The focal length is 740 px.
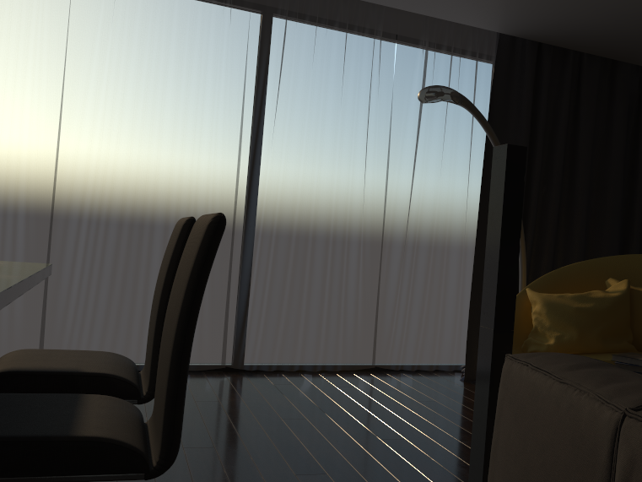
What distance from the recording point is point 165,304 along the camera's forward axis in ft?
7.55

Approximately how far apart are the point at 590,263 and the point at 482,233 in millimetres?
1088

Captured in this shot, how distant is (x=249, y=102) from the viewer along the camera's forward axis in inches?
199

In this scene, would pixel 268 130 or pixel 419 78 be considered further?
pixel 419 78

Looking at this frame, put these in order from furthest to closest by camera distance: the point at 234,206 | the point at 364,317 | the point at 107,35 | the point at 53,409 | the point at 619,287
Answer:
the point at 364,317 → the point at 234,206 → the point at 107,35 → the point at 619,287 → the point at 53,409

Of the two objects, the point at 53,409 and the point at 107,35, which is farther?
the point at 107,35

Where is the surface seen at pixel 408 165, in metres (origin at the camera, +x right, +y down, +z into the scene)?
(0.65, -0.56, 5.45)

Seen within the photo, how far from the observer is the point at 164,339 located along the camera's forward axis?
183 cm

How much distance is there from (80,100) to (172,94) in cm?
54

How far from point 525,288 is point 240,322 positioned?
1.92m

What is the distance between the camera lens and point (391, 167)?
213 inches

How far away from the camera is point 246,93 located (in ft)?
16.6

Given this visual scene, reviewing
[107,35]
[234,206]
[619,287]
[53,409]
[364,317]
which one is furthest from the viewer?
[364,317]

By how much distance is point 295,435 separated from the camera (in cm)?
356

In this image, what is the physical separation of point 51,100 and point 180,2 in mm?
1003

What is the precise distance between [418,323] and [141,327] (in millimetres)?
1966

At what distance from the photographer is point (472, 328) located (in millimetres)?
5273

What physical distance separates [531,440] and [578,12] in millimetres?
3633

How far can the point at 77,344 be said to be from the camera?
4725 millimetres

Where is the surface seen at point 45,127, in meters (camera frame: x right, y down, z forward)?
(-1.64, -0.68, 4.65)

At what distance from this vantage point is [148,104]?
4.86 m

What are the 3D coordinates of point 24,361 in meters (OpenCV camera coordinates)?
(-0.88, 0.36, 2.34)

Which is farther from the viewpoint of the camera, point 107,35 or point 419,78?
point 419,78
